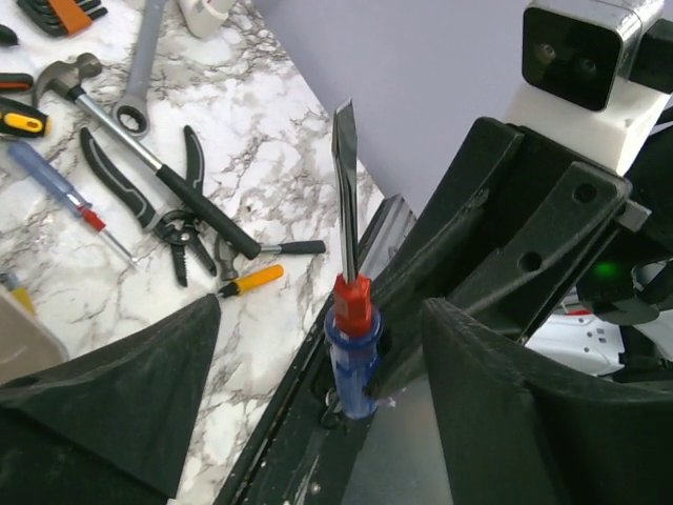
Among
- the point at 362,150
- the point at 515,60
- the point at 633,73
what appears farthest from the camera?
the point at 362,150

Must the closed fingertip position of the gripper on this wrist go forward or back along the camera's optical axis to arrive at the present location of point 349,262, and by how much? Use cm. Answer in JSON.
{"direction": "back", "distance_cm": 3.0}

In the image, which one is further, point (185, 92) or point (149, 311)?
point (185, 92)

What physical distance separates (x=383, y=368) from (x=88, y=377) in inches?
4.20

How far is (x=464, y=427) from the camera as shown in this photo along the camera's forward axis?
0.100 metres

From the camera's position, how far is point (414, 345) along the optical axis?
0.160 m

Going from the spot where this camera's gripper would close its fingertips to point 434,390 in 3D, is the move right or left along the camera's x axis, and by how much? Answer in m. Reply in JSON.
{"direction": "right", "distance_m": 0.036}

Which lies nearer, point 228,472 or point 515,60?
point 228,472

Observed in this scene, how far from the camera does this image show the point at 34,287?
309 mm

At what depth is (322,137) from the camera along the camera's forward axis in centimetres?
63.4

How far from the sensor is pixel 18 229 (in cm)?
31.1

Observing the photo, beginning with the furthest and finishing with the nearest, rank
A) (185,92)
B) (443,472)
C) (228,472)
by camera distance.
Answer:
(443,472) → (185,92) → (228,472)

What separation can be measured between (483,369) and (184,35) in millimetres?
533

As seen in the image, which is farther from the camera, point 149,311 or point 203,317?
point 149,311

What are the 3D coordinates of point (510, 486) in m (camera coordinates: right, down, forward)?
(0.032, 0.042, 0.076)

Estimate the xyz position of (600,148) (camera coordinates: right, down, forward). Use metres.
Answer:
(0.110, -0.046, 0.172)

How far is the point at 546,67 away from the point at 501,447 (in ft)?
0.534

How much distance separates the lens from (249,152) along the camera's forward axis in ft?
1.680

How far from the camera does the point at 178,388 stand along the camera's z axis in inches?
4.40

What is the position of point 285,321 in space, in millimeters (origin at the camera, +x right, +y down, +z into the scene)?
(-63, 75, 486)

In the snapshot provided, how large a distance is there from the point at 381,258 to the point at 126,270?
39.8 cm

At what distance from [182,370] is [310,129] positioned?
21.60 inches

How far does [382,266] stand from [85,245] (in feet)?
1.398

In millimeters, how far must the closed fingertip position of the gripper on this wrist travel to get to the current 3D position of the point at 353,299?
26

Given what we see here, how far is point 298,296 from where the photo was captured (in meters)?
0.511

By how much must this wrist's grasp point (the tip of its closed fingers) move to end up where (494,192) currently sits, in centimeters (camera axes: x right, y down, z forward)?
(7.9, -4.9, 4.3)

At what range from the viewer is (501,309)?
0.632 ft
